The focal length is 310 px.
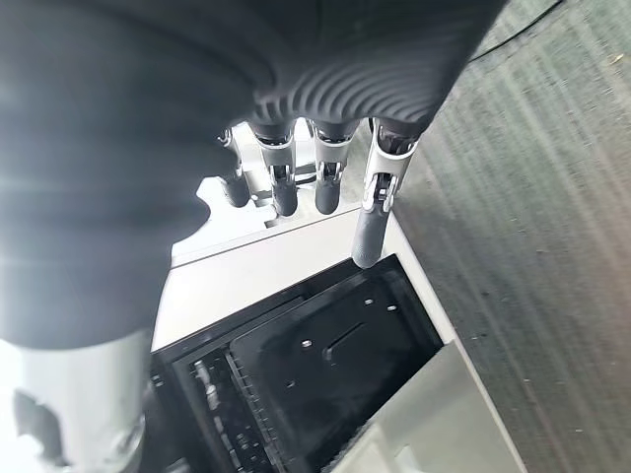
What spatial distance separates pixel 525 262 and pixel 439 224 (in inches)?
6.92

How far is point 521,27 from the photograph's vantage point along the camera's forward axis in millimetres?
488

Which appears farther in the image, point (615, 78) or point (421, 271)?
point (421, 271)

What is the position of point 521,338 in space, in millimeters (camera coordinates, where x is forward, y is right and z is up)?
(650, 459, -173)

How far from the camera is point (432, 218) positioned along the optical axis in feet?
2.309

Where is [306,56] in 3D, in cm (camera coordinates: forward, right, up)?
(6.0, 0.1, 3.8)

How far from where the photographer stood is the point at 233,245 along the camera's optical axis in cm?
47.7

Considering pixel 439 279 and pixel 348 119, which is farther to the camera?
pixel 439 279

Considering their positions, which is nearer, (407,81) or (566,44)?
(407,81)

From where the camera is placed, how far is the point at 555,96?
19.17 inches

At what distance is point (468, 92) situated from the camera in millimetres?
572

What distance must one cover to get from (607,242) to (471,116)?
1.014 feet

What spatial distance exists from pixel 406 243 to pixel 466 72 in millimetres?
348

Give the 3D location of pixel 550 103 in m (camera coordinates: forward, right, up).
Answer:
(0.495, 0.401, 0.244)

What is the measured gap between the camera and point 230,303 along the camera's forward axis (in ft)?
1.467

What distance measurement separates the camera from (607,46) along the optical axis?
1.392 ft

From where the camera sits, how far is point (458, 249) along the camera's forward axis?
2.242ft

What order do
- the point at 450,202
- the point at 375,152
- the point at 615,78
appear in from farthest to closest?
the point at 450,202
the point at 615,78
the point at 375,152

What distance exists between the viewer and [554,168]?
0.521m

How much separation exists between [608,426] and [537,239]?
383mm

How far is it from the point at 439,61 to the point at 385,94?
0.013 m

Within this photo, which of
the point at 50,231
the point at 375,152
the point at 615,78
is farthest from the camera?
the point at 615,78

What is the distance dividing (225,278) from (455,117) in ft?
1.740
